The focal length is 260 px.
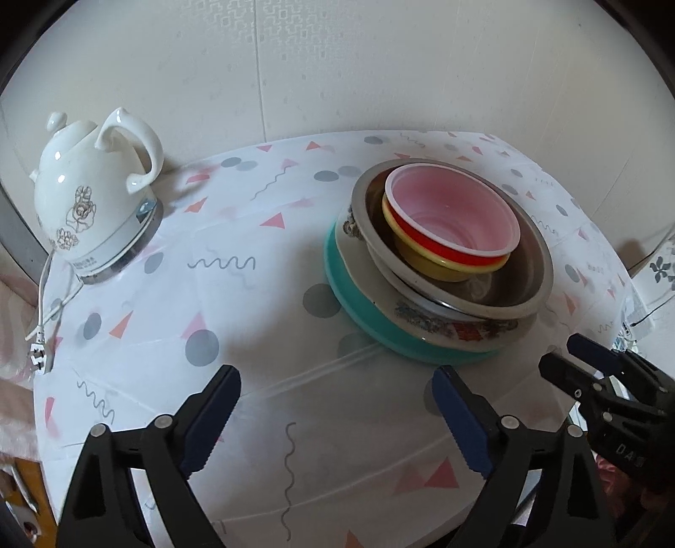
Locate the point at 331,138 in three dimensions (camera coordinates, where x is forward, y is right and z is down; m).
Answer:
(0.372, -0.006, -0.254)

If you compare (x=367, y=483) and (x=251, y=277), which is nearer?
(x=367, y=483)

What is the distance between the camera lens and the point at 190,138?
29.3 centimetres

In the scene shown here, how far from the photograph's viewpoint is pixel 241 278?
21.6 centimetres

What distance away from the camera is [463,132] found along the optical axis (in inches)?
18.14

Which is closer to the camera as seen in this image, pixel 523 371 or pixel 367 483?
pixel 367 483

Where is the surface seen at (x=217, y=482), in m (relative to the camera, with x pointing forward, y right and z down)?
(0.128, -0.080, 0.129)

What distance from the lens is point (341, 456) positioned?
0.482 ft

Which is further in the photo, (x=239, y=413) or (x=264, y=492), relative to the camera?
(x=239, y=413)

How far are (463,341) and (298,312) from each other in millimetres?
125

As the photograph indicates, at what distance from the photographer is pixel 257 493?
5.03 inches

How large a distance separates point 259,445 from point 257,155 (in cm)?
36.9

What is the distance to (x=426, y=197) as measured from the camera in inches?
8.57

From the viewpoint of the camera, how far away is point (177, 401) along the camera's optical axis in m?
0.156

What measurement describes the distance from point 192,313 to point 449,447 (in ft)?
0.750

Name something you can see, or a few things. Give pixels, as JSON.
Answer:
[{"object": "kettle", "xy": [91, 202]}]

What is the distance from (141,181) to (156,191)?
120 millimetres

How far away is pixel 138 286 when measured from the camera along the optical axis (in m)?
0.206
